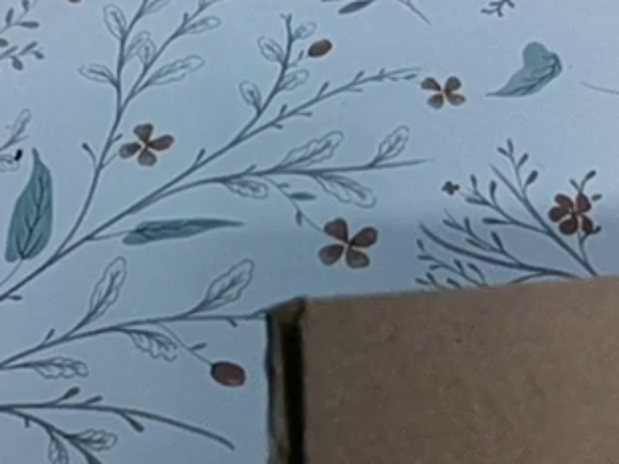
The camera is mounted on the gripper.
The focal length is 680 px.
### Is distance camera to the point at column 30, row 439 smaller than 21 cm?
Yes

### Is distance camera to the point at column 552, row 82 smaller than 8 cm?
No

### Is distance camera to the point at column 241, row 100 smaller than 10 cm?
No

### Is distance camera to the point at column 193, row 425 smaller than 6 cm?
No

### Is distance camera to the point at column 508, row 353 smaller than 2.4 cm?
No

